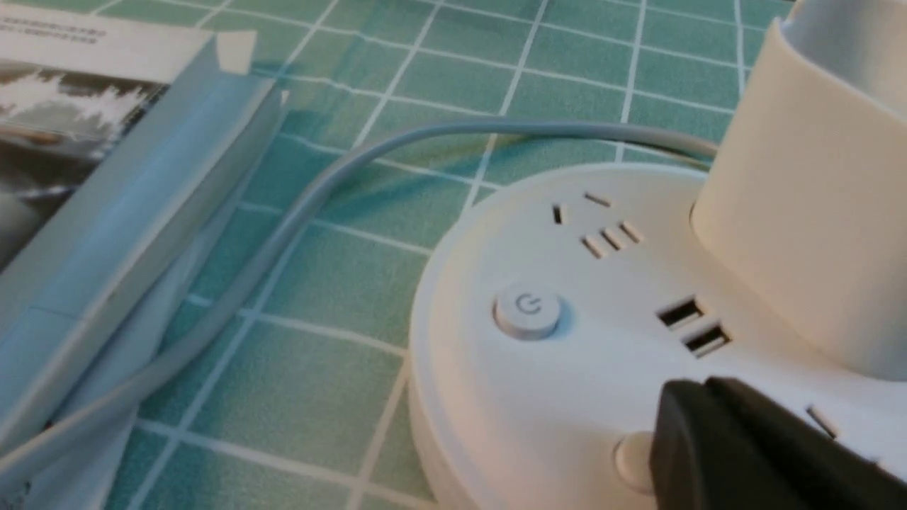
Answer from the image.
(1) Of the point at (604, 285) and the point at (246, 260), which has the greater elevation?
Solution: The point at (604, 285) is higher.
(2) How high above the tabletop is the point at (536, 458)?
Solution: Its height is 31 mm.
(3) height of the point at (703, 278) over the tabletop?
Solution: Its height is 32 mm.
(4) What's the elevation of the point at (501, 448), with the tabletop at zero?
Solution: Its height is 30 mm.
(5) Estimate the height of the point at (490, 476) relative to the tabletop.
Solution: Its height is 28 mm.
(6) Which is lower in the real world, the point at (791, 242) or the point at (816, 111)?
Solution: The point at (791, 242) is lower.
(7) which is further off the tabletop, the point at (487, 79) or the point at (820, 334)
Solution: The point at (820, 334) is higher.
